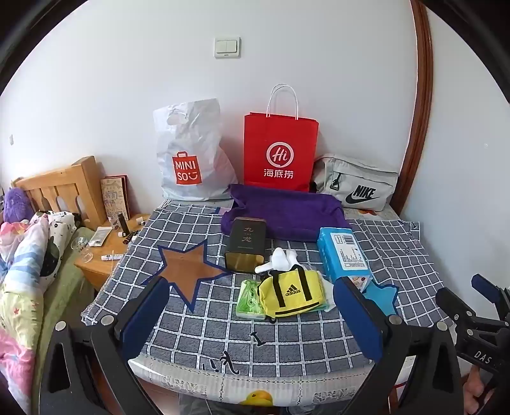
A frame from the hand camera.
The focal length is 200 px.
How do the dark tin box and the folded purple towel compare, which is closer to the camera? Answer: The dark tin box.
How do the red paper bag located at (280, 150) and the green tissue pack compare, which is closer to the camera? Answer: The green tissue pack.
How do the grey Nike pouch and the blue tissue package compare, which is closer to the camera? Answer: The blue tissue package.
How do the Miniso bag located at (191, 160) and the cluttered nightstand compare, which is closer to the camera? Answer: The Miniso bag.
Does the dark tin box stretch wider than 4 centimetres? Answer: Yes.
